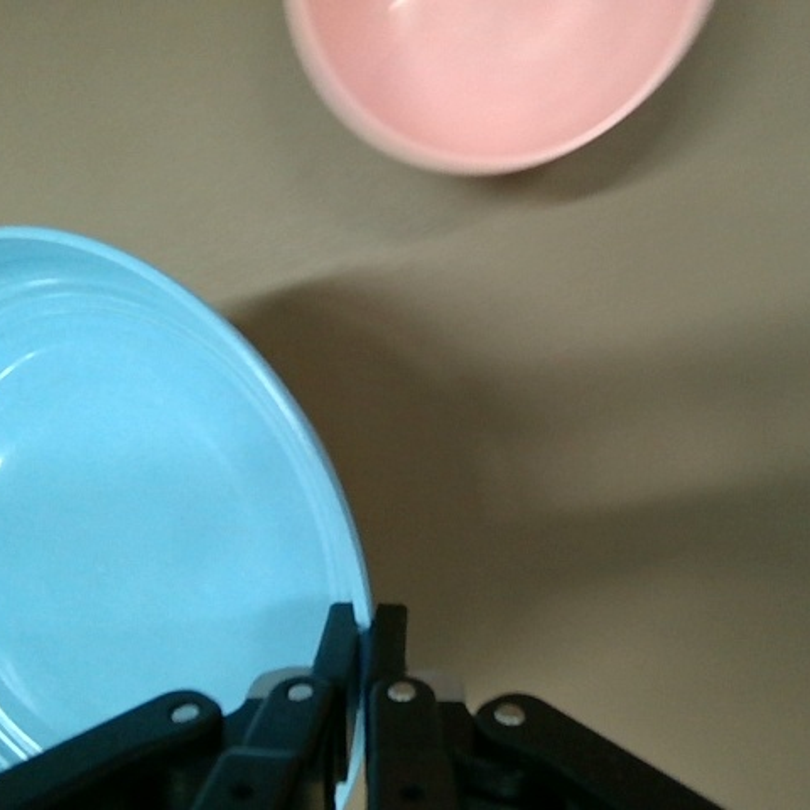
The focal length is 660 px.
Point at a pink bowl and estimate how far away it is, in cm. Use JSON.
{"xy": [453, 85], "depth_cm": 24.5}
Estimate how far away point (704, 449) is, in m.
0.264
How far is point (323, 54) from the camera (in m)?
0.217
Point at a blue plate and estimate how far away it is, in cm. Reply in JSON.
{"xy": [112, 527], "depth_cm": 19.0}
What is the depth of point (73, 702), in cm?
19.9
